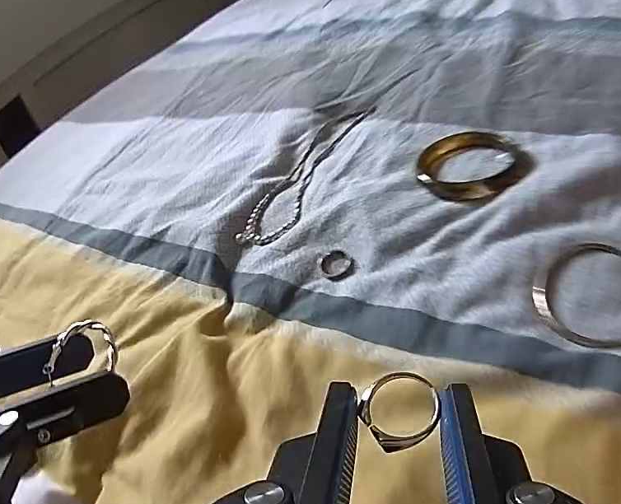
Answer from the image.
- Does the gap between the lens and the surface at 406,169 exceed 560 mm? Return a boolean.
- False
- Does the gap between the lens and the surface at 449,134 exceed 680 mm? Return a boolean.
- False
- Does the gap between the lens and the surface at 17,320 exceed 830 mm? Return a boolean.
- False
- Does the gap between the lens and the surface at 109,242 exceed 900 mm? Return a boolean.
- False
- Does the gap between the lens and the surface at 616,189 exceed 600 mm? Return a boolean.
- False
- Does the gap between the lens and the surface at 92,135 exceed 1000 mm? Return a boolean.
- False
